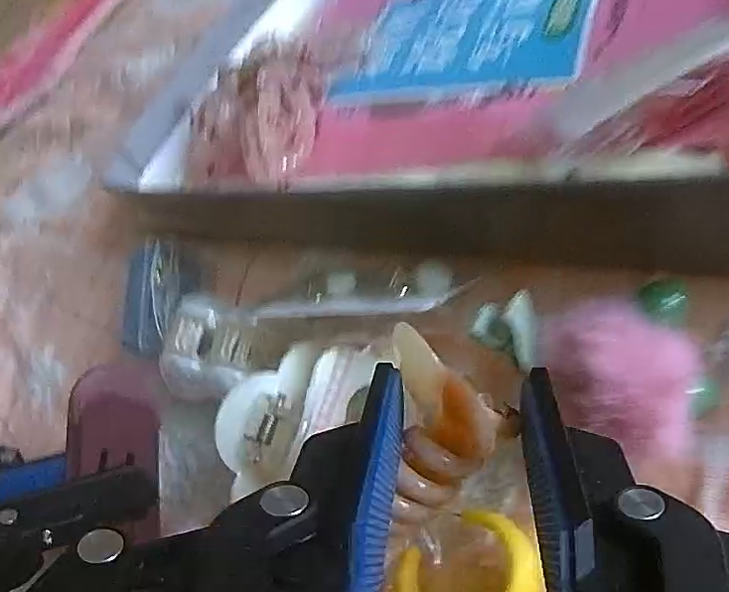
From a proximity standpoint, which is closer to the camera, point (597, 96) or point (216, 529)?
point (216, 529)

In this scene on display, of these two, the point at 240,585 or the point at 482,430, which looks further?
the point at 482,430

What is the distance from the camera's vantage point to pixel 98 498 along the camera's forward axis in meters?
0.168

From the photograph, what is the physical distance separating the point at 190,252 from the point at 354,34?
0.463 ft

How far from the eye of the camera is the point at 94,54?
0.598m

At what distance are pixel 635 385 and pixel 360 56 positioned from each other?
21.8cm

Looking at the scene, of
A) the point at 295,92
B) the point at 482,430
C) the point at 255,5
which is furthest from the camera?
the point at 255,5

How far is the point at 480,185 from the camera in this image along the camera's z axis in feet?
0.460

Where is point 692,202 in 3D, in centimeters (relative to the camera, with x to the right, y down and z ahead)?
(7.0, -1.9, 11.6)

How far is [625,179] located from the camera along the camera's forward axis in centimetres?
11.8

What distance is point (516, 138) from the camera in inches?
7.74

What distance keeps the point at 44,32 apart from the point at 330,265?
1004 millimetres

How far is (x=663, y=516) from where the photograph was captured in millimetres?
73

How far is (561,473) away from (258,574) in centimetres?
4.7

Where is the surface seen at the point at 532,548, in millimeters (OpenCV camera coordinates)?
(38, 61, 132)

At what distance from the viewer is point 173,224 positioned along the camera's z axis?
26.5cm

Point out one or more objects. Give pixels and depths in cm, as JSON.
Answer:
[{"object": "peach spiral hair clip", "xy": [442, 438], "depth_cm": 12.9}]

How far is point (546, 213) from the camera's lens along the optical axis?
140 mm
